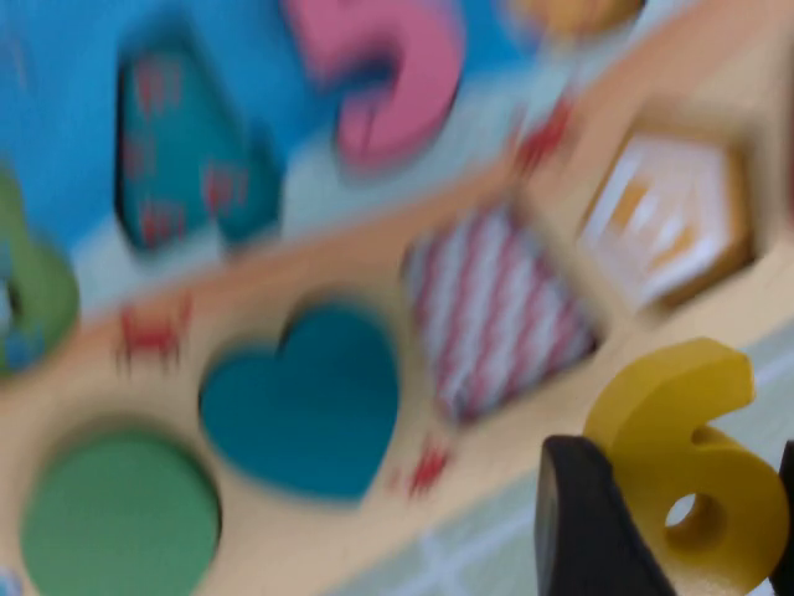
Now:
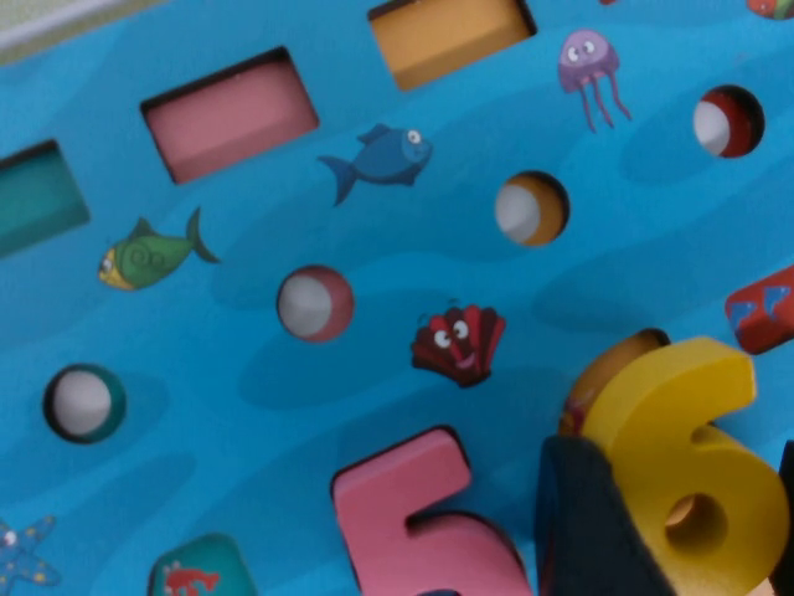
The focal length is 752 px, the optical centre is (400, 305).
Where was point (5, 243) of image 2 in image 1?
out of view
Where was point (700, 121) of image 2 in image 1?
out of view
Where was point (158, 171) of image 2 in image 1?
out of view
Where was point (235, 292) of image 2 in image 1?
out of view
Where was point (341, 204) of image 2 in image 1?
out of view
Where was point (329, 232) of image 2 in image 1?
out of view
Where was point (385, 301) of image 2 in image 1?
out of view
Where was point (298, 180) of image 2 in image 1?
out of view
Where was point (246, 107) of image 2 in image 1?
out of view
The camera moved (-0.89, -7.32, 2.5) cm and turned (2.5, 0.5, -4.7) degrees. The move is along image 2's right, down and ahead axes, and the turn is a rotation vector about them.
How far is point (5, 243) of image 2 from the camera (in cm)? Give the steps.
Same point in image 1: out of view, so can't triangulate
Depth ≈ 11.5 cm
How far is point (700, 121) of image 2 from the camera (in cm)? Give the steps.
Same point in image 1: out of view, so can't triangulate
Depth ≈ 12.4 cm
